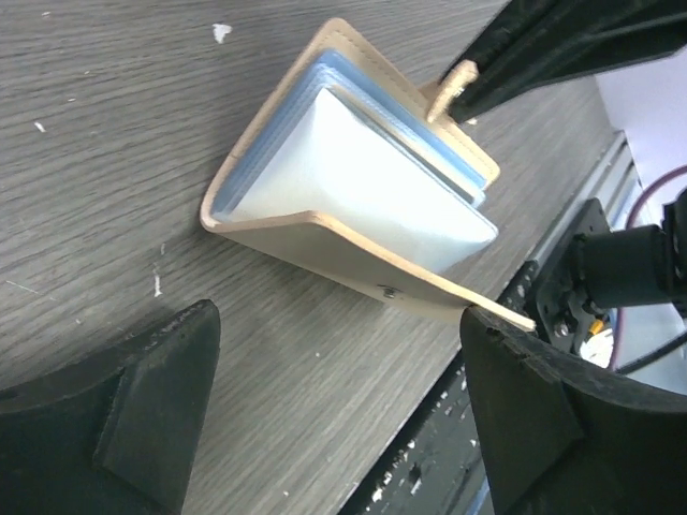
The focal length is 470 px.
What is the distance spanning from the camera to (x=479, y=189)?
0.614 feet

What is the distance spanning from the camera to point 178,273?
6.17 inches

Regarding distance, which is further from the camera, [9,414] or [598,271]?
[598,271]

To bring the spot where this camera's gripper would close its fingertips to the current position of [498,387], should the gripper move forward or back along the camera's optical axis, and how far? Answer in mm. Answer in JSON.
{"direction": "back", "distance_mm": 38}

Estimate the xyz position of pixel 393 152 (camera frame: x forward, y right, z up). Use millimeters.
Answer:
(153, 16, 34)

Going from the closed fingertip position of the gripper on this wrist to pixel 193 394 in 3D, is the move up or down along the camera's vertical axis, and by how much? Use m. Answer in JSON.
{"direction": "down", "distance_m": 0.018}

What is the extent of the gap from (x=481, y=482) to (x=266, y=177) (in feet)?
0.68

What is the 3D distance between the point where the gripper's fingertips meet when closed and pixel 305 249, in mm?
24

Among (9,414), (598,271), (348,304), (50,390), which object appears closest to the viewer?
(9,414)

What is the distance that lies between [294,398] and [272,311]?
3.5 centimetres

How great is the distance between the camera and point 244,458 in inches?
6.37

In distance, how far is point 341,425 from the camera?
195 millimetres

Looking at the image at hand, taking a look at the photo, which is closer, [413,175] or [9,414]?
[9,414]

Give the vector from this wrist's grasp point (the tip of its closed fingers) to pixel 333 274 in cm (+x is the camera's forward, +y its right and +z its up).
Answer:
(2.0, -0.2, 1.3)

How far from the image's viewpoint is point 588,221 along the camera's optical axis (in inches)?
16.45

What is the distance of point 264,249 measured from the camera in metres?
0.16

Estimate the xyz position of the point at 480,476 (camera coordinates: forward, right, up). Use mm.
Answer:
(255, 76, -122)

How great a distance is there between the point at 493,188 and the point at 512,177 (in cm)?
3.5

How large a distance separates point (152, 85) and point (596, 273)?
33.7 cm

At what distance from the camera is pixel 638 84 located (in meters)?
0.57

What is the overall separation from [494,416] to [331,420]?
0.298ft

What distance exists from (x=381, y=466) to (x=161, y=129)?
0.547 ft

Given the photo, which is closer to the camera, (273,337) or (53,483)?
(53,483)

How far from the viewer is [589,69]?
14.5 cm

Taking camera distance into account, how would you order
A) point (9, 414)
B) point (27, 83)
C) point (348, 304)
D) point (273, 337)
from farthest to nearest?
point (348, 304), point (273, 337), point (27, 83), point (9, 414)

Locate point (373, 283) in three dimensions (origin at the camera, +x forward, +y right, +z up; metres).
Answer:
(0.164, 0.010, -0.009)

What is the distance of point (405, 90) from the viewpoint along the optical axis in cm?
16.0
